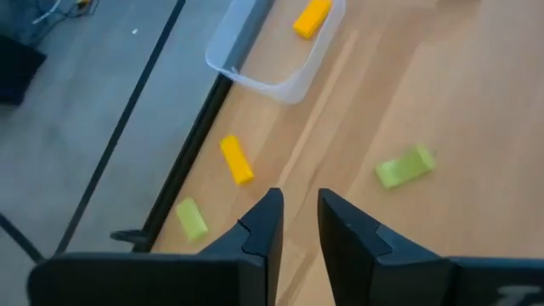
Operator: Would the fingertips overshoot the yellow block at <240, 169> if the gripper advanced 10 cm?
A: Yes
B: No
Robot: B
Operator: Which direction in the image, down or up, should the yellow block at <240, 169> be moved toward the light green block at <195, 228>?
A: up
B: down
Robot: B
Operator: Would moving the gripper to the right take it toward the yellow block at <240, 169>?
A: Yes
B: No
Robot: B
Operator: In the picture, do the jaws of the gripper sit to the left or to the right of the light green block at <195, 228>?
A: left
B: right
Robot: B
